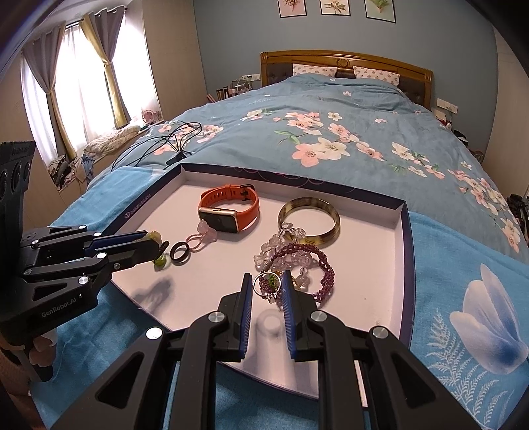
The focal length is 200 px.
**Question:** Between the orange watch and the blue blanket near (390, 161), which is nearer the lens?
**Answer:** the orange watch

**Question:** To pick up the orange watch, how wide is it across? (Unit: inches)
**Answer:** 2.5 inches

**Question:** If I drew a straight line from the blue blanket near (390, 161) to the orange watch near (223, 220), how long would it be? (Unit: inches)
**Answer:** 19.3 inches

